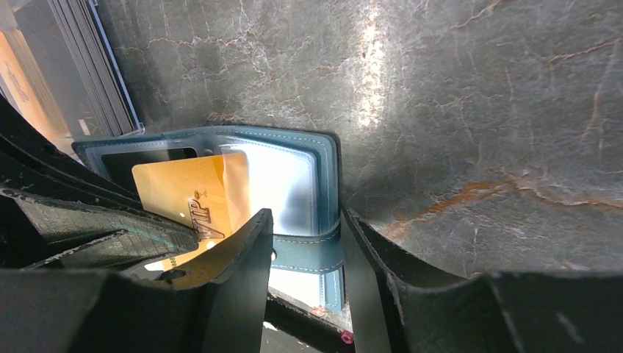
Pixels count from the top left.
Query: distance from fingertips to the wallet? Tell me briefly.
Result: It measures 1.1 in.
